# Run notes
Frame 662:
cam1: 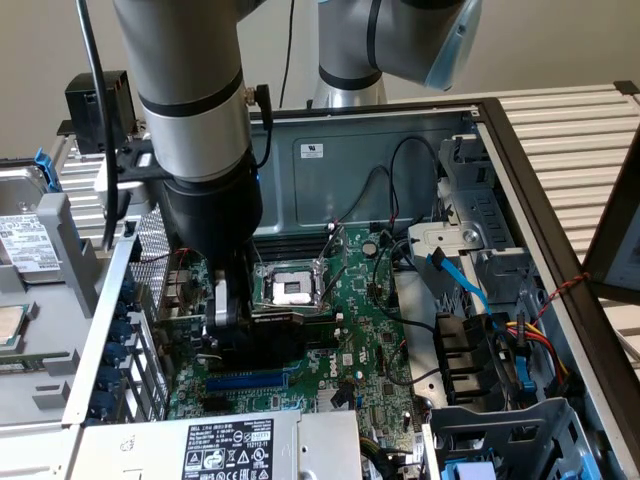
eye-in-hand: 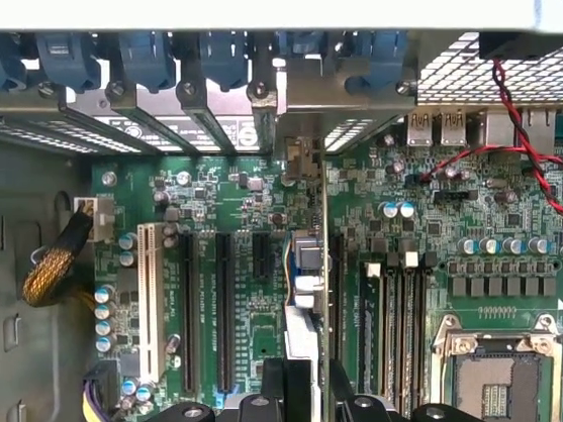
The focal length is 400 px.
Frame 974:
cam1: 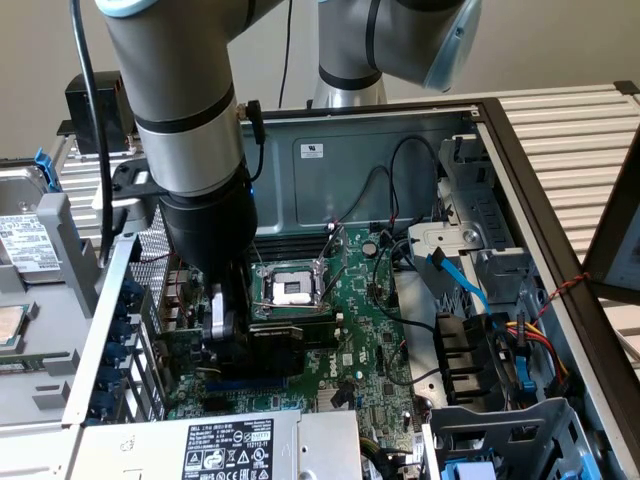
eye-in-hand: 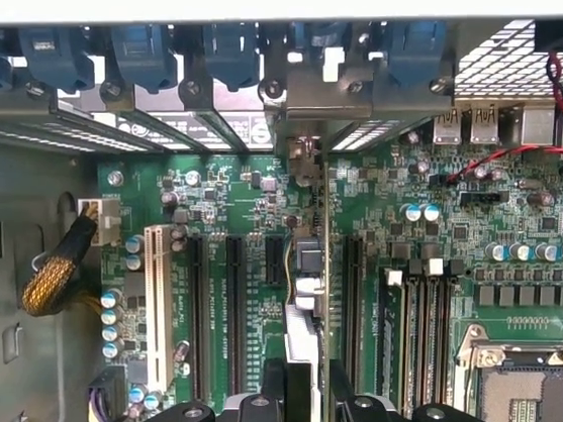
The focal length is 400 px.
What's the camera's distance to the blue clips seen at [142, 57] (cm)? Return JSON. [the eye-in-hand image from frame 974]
{"value_cm": 8.8}

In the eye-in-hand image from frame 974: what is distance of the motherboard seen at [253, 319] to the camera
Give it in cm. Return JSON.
{"value_cm": 21.4}

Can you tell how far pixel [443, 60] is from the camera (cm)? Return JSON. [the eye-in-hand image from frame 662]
{"value_cm": 13.6}

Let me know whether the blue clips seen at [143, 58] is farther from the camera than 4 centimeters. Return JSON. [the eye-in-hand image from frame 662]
{"value": true}

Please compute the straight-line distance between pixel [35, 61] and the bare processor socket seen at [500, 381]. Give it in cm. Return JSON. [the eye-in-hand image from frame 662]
{"value_cm": 26.9}

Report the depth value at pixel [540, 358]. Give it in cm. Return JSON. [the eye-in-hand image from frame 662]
{"value_cm": 22.8}

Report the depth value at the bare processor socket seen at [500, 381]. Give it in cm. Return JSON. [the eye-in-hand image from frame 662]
{"value_cm": 22.8}

